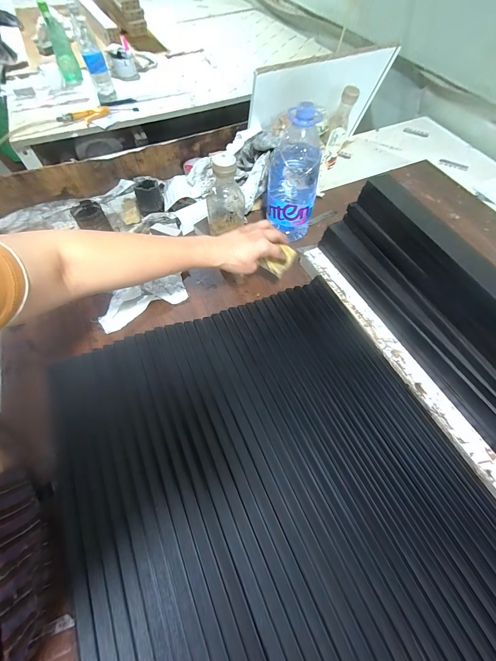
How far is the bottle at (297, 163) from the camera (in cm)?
53.5
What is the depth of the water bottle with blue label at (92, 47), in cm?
90.4
